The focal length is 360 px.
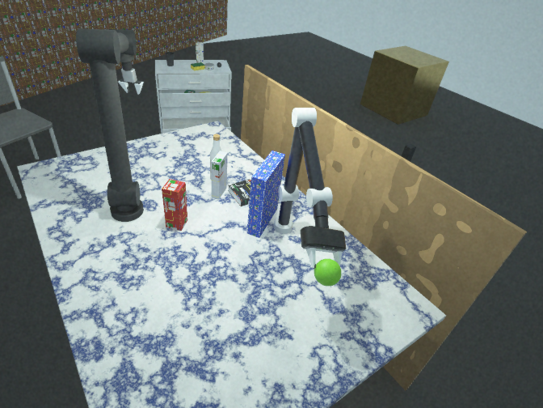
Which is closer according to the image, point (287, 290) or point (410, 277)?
point (287, 290)

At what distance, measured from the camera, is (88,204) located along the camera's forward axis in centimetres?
151.3

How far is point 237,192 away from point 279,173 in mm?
273

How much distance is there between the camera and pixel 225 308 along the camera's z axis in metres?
1.197

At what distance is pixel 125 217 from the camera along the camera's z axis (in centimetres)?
143.7

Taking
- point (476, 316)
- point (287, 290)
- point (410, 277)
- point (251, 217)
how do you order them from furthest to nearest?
point (476, 316), point (410, 277), point (251, 217), point (287, 290)

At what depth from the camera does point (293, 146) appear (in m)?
1.245

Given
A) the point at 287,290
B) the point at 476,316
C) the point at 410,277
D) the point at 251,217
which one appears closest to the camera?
the point at 287,290

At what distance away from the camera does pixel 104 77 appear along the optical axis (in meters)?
1.147

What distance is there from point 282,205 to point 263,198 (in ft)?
0.395

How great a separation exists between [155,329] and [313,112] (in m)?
0.842

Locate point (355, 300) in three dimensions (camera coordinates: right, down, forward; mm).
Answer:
(290, 336, 1279)

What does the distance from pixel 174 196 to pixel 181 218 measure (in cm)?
11.7

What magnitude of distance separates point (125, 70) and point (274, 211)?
91.9cm

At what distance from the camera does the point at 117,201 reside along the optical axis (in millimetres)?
1401

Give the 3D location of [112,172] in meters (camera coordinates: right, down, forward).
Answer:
(-0.601, -0.121, 1.344)

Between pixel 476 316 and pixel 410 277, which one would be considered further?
pixel 476 316

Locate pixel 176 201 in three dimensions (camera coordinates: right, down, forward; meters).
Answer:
(-0.360, -0.007, 1.357)

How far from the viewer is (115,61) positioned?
1.131 m

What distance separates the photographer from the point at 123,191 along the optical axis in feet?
4.570

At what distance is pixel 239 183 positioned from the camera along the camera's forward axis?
168.4 centimetres

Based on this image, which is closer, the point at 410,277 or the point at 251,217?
the point at 251,217

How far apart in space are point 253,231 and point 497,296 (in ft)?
6.061
